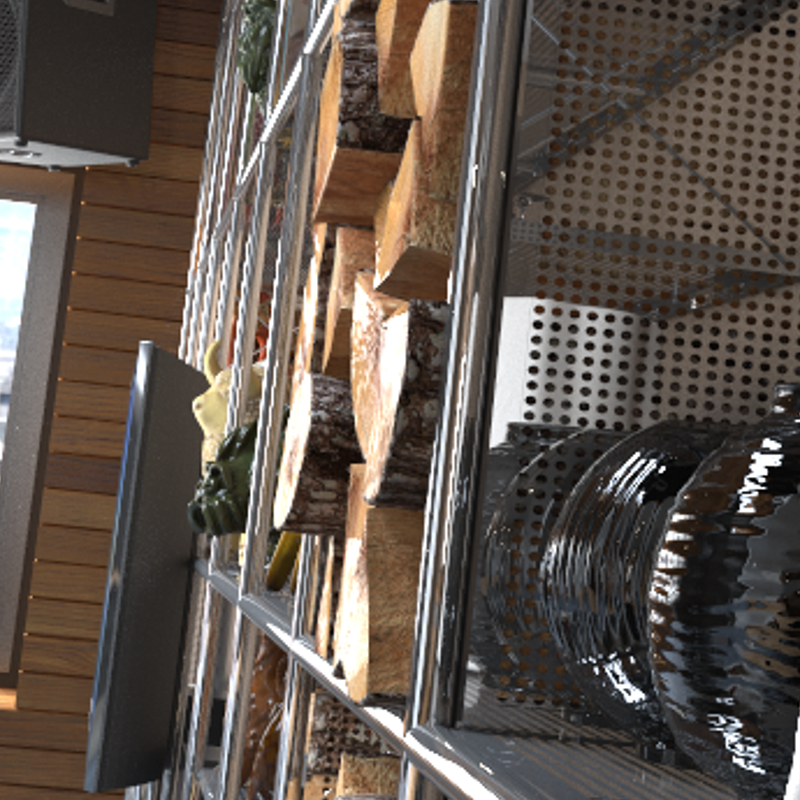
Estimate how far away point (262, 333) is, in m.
4.497
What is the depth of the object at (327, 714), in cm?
246.0
